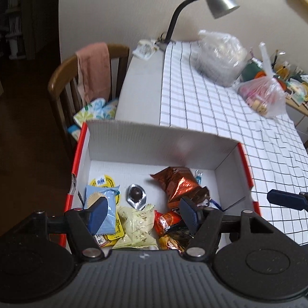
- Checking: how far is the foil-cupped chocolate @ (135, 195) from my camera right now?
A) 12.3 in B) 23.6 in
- A
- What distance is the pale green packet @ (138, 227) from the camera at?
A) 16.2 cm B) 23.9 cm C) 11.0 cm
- B
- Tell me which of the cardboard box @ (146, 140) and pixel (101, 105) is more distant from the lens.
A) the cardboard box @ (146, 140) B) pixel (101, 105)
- B
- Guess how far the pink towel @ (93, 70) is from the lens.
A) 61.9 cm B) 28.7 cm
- A
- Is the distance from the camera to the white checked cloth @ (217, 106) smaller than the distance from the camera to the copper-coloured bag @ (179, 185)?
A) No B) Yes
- A
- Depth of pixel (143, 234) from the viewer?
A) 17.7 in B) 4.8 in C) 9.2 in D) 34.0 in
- C
